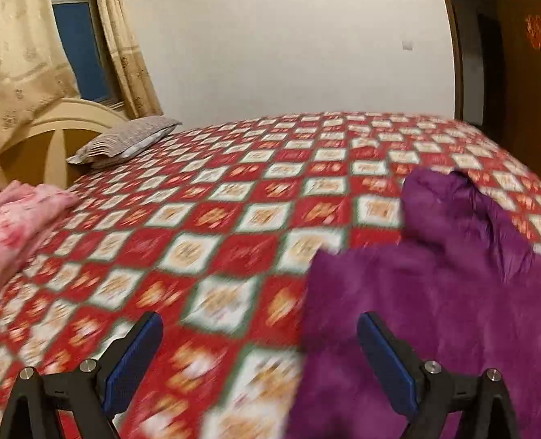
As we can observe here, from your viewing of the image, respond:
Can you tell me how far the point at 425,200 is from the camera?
12.65 inches

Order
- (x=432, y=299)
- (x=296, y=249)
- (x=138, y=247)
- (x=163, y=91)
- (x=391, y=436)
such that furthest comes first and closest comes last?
(x=163, y=91) → (x=138, y=247) → (x=296, y=249) → (x=432, y=299) → (x=391, y=436)

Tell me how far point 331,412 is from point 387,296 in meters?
0.122

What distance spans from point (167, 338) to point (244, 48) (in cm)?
194.4

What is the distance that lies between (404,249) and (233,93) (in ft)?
6.113

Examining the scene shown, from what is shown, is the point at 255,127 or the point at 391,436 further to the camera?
the point at 255,127

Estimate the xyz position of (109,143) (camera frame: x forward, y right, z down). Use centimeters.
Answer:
(95.8, -74.2, -37.4)

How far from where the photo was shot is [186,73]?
168.6 centimetres

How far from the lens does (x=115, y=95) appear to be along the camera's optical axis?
135.4 centimetres

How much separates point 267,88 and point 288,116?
78.9cm

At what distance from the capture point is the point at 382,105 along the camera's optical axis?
1.663 meters

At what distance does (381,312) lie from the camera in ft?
0.646

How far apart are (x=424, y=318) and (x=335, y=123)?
84.7 cm

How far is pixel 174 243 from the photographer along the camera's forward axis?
397 millimetres

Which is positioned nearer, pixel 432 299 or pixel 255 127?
pixel 432 299

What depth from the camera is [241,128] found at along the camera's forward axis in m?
1.039

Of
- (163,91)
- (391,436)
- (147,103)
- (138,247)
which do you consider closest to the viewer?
(391,436)

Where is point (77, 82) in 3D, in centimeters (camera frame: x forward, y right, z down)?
(102.2, -116.0, -89.0)

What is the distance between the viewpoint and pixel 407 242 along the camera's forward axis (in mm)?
284

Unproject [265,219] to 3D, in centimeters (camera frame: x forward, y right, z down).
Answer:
(41.2, -0.9, -0.1)

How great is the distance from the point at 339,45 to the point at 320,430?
2.031m

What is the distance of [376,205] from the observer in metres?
0.387
